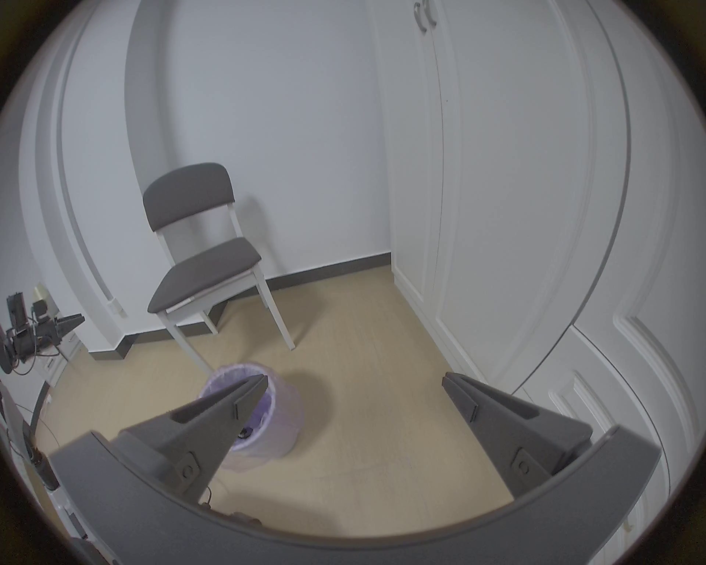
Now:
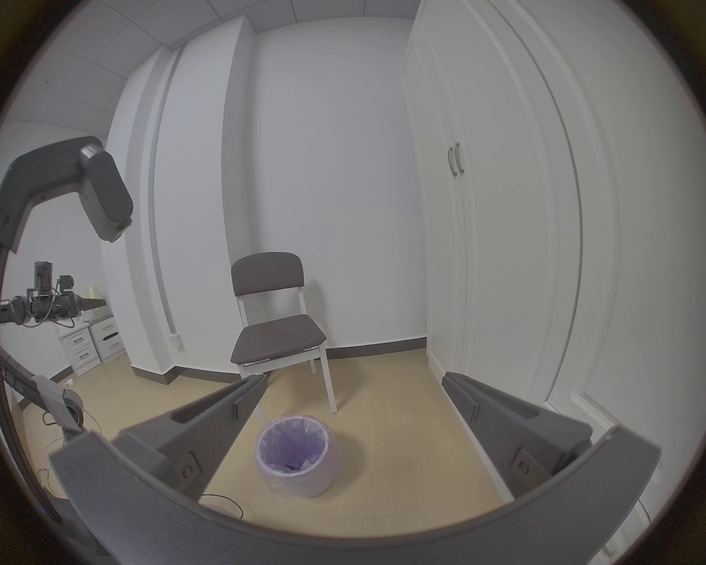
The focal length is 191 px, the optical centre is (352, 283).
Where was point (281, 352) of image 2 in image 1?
[203, 286]
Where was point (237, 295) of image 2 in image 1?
[155, 229]
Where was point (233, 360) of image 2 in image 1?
[150, 309]
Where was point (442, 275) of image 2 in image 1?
[408, 166]
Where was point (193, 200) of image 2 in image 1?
[98, 134]
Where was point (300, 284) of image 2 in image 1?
[229, 199]
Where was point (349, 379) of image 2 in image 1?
[307, 307]
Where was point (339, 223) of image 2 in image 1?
[275, 119]
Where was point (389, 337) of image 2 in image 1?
[348, 256]
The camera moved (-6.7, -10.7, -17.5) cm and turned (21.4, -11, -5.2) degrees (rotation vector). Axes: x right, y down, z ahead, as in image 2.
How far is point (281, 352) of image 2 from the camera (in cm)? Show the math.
Same point in image 1: (203, 286)
Lens distortion: too large to triangulate
Depth by eye ≈ 66.9 cm
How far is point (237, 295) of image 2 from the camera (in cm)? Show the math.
Same point in image 1: (155, 229)
Lens distortion: too large to triangulate
Depth by eye ≈ 89.9 cm
